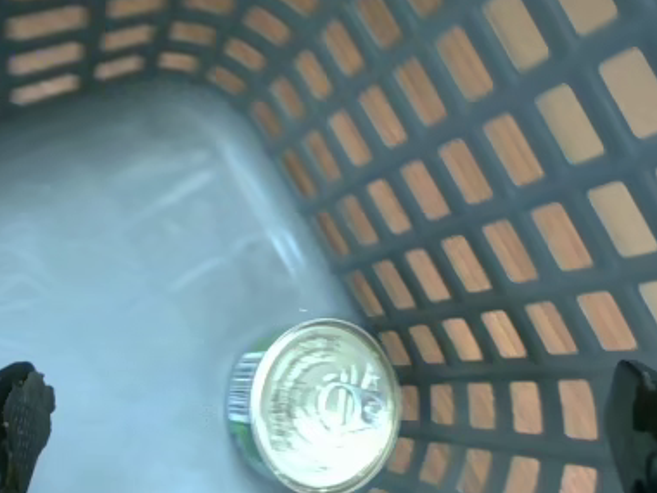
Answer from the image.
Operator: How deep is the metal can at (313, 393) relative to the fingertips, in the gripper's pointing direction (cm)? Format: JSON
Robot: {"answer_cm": 11.4}
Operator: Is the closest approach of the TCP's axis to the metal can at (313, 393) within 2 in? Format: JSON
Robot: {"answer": false}
